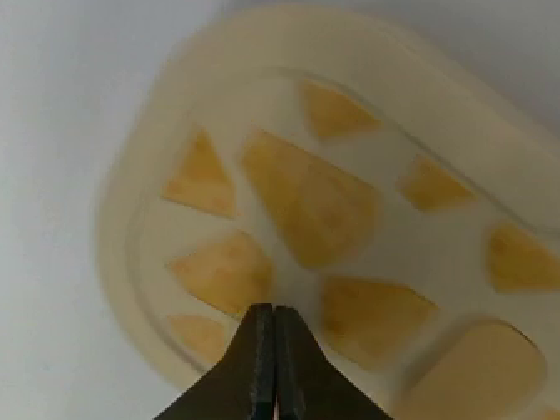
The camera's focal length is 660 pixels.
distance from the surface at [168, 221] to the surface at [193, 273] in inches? About 0.5 inches.
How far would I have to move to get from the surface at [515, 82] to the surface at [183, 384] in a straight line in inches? About 4.5 inches.
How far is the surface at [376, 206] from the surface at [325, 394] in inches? About 2.1 inches.
